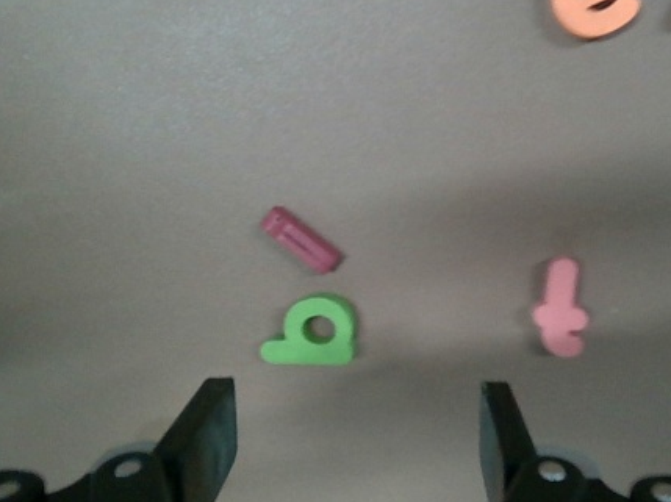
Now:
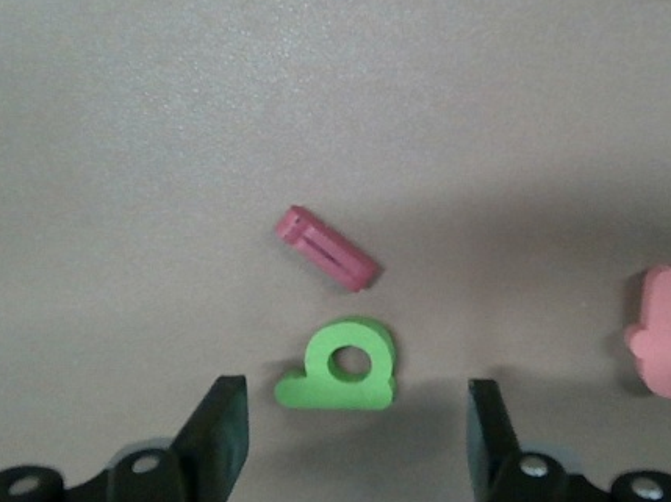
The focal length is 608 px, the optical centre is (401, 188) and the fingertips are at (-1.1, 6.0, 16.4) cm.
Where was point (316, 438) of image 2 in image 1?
[293, 387]
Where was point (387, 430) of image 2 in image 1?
[348, 381]
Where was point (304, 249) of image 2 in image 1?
[283, 241]
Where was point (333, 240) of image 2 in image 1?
[307, 234]
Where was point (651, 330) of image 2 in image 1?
[550, 305]
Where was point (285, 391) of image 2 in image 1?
[268, 351]
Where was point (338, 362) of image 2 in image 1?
[310, 328]
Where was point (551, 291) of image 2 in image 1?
[475, 274]
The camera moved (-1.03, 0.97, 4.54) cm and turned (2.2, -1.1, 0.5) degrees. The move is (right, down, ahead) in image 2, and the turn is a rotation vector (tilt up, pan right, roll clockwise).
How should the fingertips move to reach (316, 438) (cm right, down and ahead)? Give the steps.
Same point in image 1: (293, 387)
Lens distortion: small
With the camera's turn undone = (293, 387) rotated by (-2.2, 1.1, -0.5) degrees = (305, 413)
Disparity in y = 413 − 438 = -25 px
Pixels from centre = 413 − 188 = 225 px
Depth = (focal length × move down − pixels from centre × move ahead) / disparity = (608 × 0.97 − 225 × 4.54) / (-25) = (589.76 − 1021.5) / (-25) = -431.74 / (-25) = 17.3 cm
Right of the camera = (x − centre x) × depth / focal length = (316 − 401) × 17.3 / 608 = -2.4 cm
Down from the camera = (y − centre y) × depth / focal length = (438 − 188) × 17.3 / 608 = 7.1 cm
Offset = (right, down, depth) − fingertips = (-2.4, 7.1, 17.3) − (-1.1, 6.0, 16.4) = (-1.3, 1.1, 0.9) cm
Between the fingers? maybe
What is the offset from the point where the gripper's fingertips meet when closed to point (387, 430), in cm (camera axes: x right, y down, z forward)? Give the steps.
Same point in image 1: (348, 381)
Lens distortion: small
With the camera's turn undone = (348, 381) rotated by (-2.2, 1.1, -0.5) degrees = (361, 407)
Disparity in x = 361 − 387 = -26 px
Pixels from centre = 361 − 401 = -40 px
Depth = (focal length × move right − pixels from centre × move ahead) / disparity = (608 × (-1.03) − (-40) × 4.54) / (-26) = (-626.24 − (-181.6)) / (-26) = -444.64 / (-26) = 17.1 cm
Right of the camera = (x − centre x) × depth / focal length = (387 − 401) × 17.1 / 608 = -0.4 cm
Down from the camera = (y − centre y) × depth / focal length = (430 − 188) × 17.1 / 608 = 6.8 cm
Offset = (right, down, depth) − fingertips = (-0.4, 6.8, 17.1) − (-1.1, 6.0, 16.4) = (0.7, 0.8, 0.7) cm
Between the fingers? maybe
